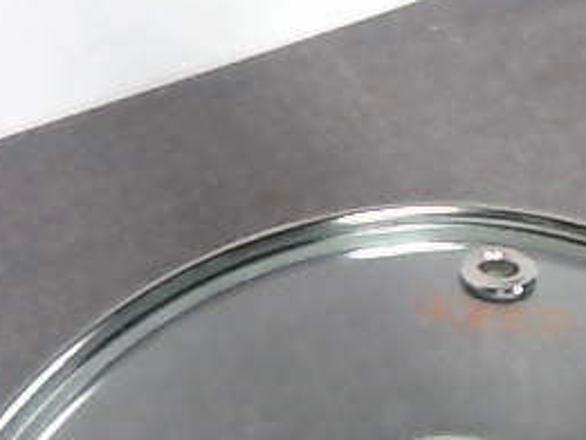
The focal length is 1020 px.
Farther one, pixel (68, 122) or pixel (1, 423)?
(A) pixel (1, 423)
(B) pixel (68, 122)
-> B
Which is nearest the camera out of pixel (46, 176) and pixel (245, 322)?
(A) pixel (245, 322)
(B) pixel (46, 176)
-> A
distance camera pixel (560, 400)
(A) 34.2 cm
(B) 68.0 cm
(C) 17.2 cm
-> C
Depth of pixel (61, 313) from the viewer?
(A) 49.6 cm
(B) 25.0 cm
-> A
